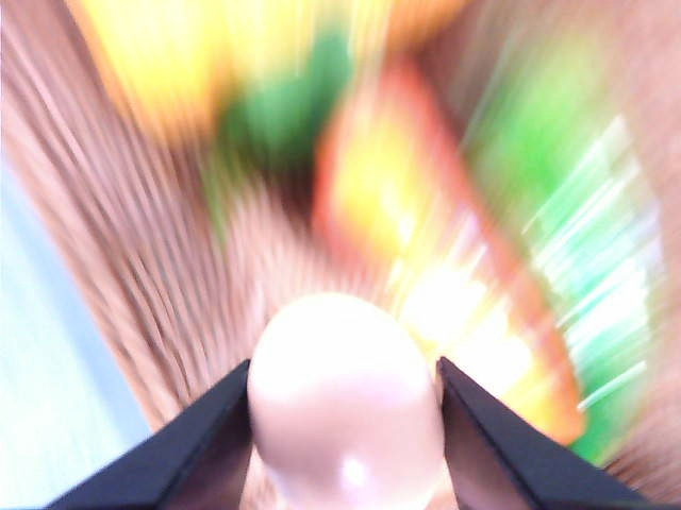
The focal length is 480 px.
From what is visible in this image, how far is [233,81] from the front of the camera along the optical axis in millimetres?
145

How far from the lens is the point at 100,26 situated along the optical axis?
0.13 m

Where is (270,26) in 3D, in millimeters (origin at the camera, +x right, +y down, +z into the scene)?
(-23, -64, 136)

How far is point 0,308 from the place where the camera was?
0.709ft

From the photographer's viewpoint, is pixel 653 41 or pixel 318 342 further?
pixel 653 41

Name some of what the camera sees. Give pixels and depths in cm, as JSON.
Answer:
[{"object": "egg", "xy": [343, 398], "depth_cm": 9.5}]

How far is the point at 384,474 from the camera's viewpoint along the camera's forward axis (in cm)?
9.6

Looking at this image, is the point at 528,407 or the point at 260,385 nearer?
the point at 260,385

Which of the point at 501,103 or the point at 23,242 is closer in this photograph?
the point at 501,103

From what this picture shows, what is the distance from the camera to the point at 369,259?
16.7 centimetres

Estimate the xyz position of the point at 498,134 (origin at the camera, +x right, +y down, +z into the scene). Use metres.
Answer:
(0.054, -0.045, 0.181)

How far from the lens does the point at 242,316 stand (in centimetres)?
20.9

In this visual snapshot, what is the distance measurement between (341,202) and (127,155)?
0.10m

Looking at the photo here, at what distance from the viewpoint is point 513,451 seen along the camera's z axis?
0.08 m

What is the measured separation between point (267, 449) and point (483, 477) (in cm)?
4.2

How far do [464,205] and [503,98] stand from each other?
1.66 inches

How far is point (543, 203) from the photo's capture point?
7.26 inches

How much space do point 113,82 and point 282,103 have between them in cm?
5.2
